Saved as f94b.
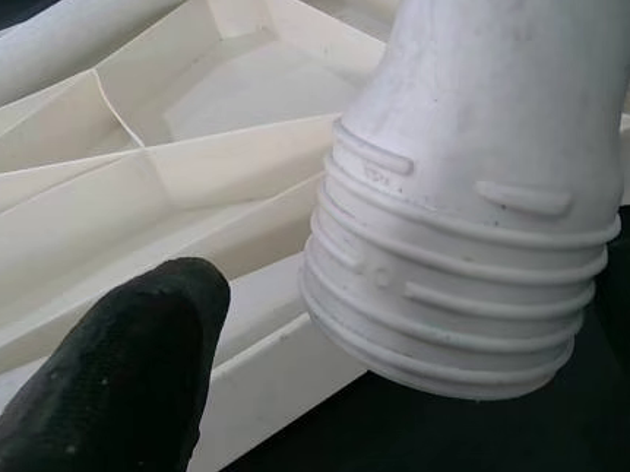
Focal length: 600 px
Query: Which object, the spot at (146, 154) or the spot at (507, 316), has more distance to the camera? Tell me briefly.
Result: The spot at (146, 154) lies farther out.
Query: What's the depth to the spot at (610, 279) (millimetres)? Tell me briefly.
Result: Estimated at 87 mm.
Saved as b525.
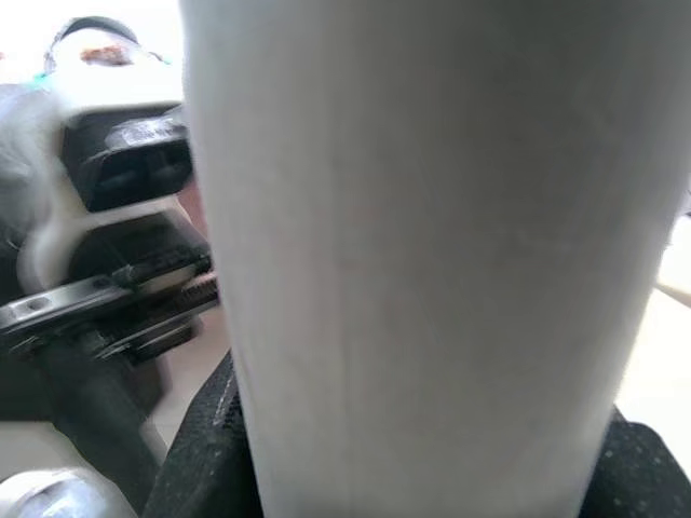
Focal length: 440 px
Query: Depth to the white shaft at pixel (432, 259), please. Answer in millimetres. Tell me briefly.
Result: It's roughly 48 mm from the lens.
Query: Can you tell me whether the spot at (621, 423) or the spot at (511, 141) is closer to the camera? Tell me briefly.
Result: The closer one is the spot at (511, 141).
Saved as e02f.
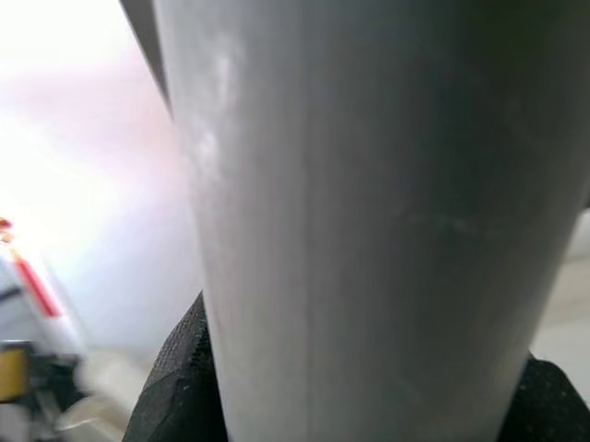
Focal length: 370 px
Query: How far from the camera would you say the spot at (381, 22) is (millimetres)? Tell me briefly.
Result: About 42 mm.
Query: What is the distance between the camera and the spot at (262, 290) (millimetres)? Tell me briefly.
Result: 55 mm, roughly.
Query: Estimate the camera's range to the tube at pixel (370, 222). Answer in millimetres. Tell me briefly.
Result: Estimated at 48 mm.
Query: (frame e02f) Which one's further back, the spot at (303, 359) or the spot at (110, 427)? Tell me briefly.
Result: That's the spot at (110, 427).
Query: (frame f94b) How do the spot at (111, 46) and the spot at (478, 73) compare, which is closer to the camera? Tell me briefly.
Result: The spot at (478, 73).
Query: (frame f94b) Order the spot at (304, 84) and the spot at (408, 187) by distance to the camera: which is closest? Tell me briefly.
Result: The spot at (408, 187) is closest.
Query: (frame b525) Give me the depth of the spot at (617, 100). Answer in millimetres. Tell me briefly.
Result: Approximately 43 mm.
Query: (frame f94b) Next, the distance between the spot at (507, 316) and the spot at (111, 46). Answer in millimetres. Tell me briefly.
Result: 316 mm or so.
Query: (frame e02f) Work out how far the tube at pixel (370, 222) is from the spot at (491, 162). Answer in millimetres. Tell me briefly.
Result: Close to 17 mm.
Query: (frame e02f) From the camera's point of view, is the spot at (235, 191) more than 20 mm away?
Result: yes
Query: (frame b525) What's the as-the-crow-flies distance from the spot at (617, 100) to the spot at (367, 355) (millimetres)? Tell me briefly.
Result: They're about 38 mm apart.
